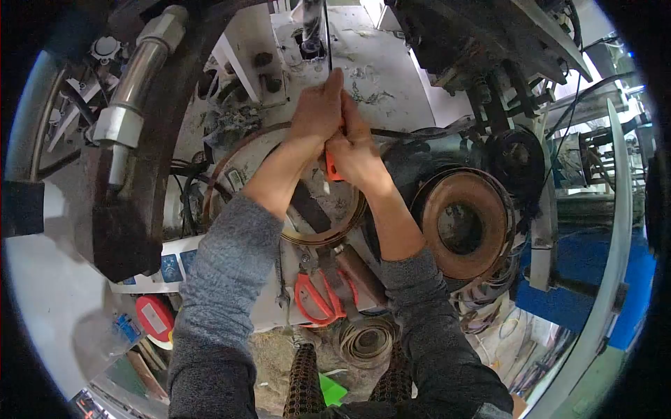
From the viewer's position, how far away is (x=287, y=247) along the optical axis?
0.351m

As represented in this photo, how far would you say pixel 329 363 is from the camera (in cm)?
89.9

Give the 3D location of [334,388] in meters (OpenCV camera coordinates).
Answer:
(0.001, 0.927, 0.805)

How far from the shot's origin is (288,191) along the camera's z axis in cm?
21.9

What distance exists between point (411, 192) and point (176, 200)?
1.380ft

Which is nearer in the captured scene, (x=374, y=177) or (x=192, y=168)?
(x=374, y=177)

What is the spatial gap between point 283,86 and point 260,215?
27.0 cm

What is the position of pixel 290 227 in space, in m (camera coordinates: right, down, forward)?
(-0.072, 0.034, 0.346)

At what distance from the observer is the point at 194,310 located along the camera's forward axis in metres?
0.149

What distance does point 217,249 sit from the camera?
176 mm

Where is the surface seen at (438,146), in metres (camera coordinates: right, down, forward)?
(0.184, -0.106, 0.341)

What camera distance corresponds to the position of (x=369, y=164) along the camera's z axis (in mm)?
245

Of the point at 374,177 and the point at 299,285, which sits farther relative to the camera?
the point at 299,285

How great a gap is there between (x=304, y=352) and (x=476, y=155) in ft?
2.919

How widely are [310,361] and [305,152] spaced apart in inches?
31.56

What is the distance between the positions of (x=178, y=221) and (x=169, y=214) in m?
0.029

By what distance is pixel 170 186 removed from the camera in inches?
12.93

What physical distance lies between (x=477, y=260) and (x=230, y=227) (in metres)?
0.363

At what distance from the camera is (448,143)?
345 mm

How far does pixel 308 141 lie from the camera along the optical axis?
225 mm
